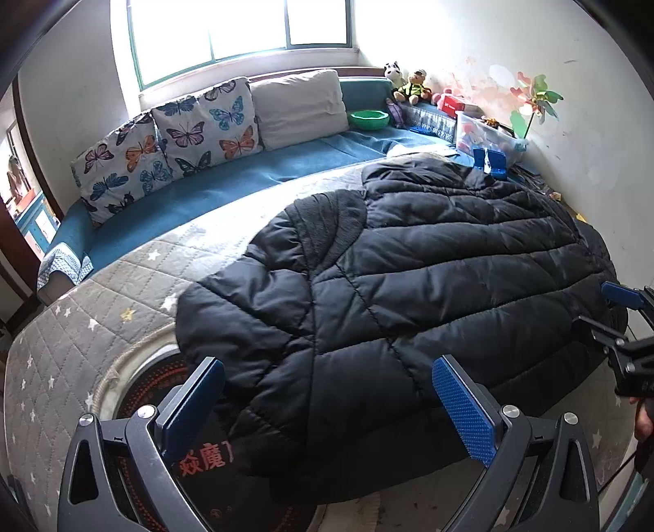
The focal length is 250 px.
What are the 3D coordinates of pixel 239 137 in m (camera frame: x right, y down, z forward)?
(-0.495, -0.820, 1.205)

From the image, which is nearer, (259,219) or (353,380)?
(353,380)

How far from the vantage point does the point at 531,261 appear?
0.16 metres

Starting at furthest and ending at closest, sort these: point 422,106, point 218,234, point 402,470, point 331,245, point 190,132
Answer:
1. point 422,106
2. point 190,132
3. point 218,234
4. point 331,245
5. point 402,470

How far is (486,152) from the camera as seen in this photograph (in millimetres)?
881

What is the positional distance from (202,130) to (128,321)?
1.29m

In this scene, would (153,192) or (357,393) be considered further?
(153,192)

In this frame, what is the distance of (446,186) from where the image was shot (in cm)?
23.2

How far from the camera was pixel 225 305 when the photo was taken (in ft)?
0.48

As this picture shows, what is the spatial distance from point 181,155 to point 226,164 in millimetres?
280

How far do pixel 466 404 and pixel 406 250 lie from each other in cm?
11.0

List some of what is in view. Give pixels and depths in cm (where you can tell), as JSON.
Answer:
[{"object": "round black mat", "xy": [164, 393]}, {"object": "clear box", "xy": [487, 135]}, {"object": "large black quilted puffer jacket", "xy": [409, 278], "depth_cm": 14.8}, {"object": "green bowl", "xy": [368, 119], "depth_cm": 132.8}, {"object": "white pillow", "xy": [299, 107], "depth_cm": 123.5}, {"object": "grey star-patterned quilt", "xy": [82, 327]}]

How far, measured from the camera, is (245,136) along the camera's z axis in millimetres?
1218

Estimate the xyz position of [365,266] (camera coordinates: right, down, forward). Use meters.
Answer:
(0.024, -0.009, 0.154)

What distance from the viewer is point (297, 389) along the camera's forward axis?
0.384 ft

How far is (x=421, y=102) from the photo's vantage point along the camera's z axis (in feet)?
4.50

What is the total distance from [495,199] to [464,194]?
0.04 meters

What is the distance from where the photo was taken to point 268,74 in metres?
1.40
